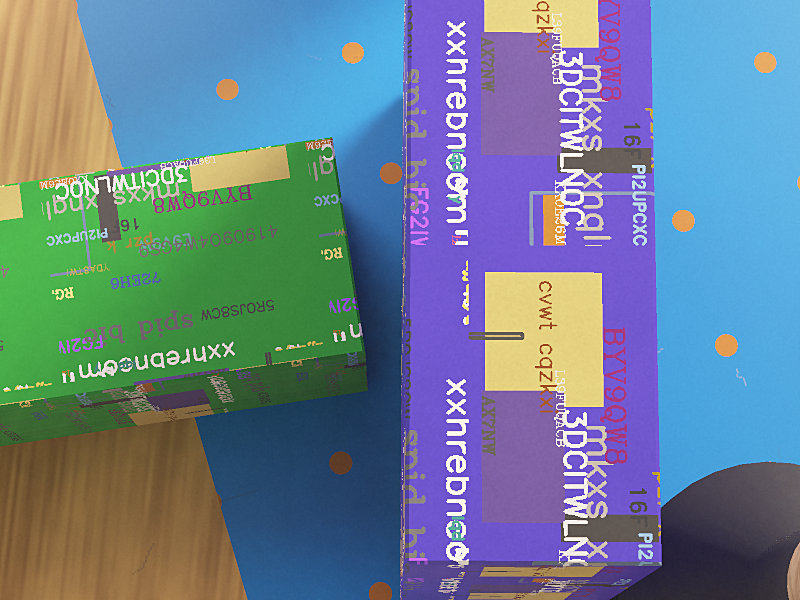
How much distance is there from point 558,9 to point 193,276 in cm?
24.1

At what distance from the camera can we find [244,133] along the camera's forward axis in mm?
739

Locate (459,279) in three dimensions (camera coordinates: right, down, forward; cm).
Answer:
(1.2, -0.4, 42.9)

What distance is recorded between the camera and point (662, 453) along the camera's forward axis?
717mm

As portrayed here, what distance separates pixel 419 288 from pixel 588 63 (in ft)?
0.20

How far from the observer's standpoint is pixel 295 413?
719mm

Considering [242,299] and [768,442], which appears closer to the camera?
[242,299]

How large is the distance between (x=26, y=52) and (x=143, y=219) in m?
0.12

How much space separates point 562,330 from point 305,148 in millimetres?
250

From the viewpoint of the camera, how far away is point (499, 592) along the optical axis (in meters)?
0.50

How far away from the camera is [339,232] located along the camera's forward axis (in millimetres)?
657

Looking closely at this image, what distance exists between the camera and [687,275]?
730mm

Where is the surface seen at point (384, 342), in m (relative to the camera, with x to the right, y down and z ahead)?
(-0.005, 0.015, 0.724)

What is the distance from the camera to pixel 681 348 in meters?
0.72

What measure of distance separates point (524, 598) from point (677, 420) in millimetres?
215

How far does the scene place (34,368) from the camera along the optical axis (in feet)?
2.13

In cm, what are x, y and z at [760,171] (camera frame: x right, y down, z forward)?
(12.6, -4.5, 73.7)

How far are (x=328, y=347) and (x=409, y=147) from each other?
0.22 m

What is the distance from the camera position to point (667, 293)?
728mm

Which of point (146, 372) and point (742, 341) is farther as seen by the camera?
point (742, 341)
